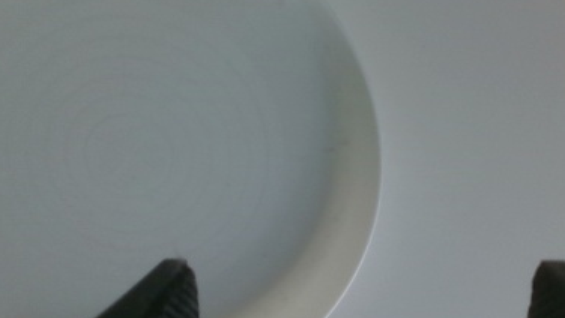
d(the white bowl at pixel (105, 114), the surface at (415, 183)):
12 centimeters
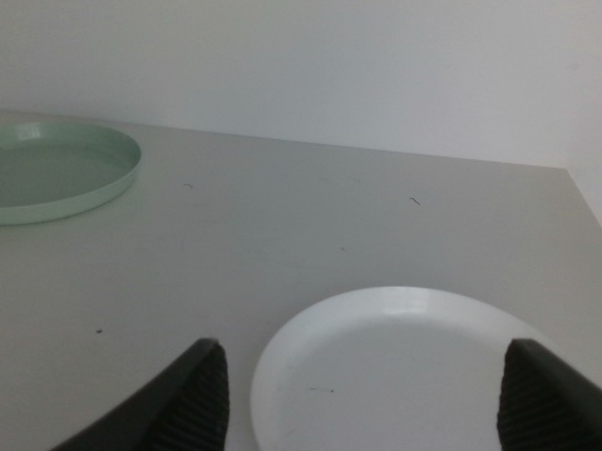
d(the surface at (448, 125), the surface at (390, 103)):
7 centimeters
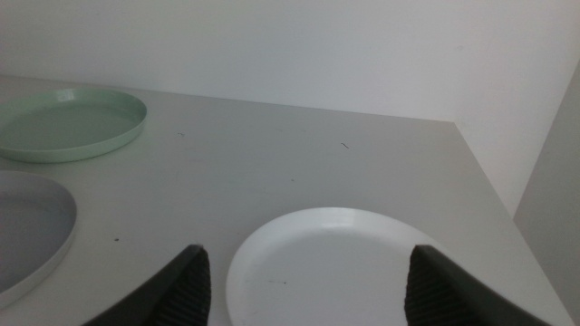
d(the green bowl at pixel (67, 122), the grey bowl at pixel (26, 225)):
21 centimeters
